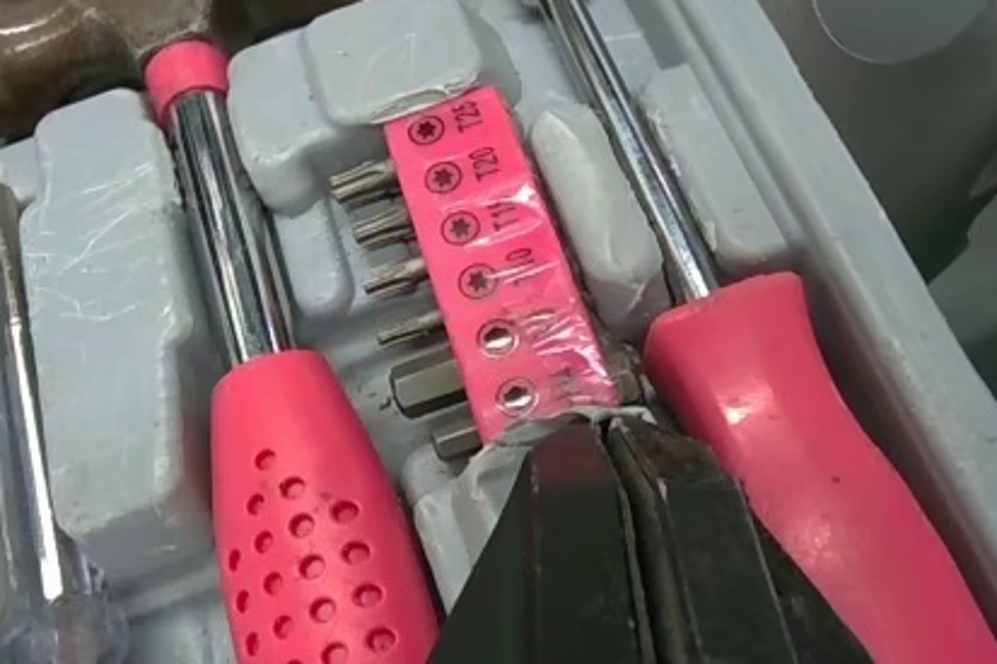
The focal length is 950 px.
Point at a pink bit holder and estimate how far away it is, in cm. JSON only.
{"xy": [476, 247], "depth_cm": 10.8}
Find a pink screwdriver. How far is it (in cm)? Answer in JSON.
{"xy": [836, 455], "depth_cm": 9.2}
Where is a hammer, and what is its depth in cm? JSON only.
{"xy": [162, 6], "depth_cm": 12.9}
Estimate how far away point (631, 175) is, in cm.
11.3
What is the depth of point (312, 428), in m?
0.104
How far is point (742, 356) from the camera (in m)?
0.098
